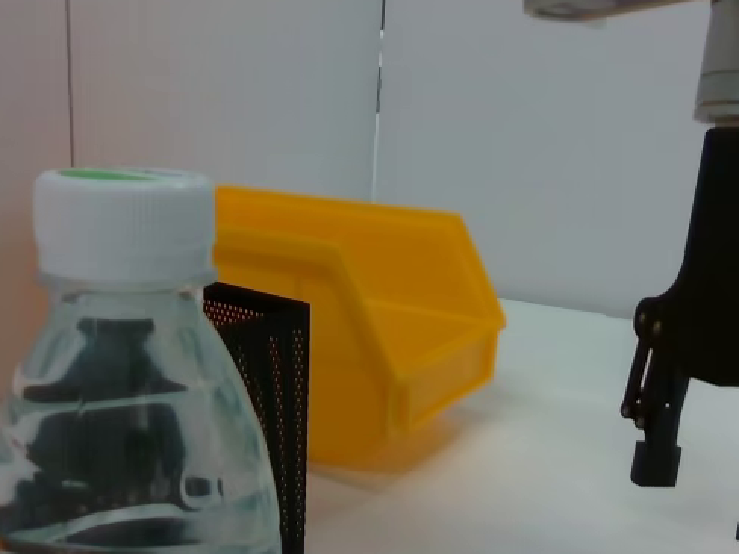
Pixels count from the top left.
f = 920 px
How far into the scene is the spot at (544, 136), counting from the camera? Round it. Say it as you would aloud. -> Eighty-four centimetres.
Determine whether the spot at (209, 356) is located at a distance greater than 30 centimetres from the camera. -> No.
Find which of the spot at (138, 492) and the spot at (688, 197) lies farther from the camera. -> The spot at (688, 197).
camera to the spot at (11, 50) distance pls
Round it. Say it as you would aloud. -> Fifty-one centimetres.
